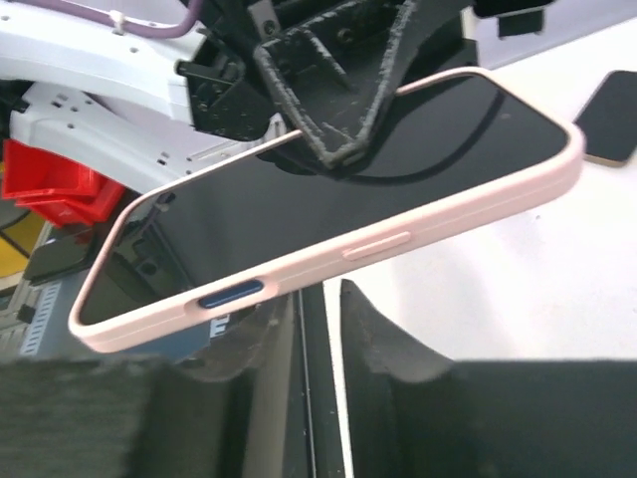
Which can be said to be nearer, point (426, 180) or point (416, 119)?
point (426, 180)

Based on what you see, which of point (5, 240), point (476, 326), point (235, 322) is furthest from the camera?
point (5, 240)

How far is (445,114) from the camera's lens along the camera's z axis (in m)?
0.124

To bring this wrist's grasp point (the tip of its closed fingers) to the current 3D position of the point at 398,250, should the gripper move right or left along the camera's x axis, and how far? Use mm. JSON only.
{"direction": "right", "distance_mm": 22}

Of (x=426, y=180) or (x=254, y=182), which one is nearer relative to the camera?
(x=426, y=180)

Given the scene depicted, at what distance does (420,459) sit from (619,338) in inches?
16.17

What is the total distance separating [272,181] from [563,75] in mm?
606

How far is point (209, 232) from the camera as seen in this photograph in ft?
0.398

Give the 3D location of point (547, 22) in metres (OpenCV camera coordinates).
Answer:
(0.377, -0.366, 0.635)

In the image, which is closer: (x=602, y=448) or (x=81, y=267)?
(x=602, y=448)

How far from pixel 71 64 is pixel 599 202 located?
52.9 cm

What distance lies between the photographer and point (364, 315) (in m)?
0.107

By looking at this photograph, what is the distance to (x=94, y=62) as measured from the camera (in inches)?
11.12

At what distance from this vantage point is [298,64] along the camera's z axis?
6.48 inches

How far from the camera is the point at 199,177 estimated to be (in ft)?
0.497

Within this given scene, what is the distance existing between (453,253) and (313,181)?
0.379 metres

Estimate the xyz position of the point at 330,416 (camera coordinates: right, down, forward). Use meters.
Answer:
(0.012, 0.184, 0.411)

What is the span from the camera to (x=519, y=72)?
592 millimetres

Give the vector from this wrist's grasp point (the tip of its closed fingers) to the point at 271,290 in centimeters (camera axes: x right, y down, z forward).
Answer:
(-1.1, -0.5, -4.8)

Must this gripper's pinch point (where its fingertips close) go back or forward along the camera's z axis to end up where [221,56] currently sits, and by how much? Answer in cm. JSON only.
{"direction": "forward", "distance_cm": 12.2}

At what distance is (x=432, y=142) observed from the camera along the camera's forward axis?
115 millimetres

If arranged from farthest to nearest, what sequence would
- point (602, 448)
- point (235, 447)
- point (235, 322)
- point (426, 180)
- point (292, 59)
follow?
point (235, 322), point (292, 59), point (426, 180), point (235, 447), point (602, 448)

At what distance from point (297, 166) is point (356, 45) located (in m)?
0.074

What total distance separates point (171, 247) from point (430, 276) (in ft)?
1.250

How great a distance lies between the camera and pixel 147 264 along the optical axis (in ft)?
0.396

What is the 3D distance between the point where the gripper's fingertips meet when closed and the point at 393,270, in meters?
0.346

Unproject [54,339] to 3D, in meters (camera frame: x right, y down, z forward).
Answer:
(-0.438, 0.157, 0.635)
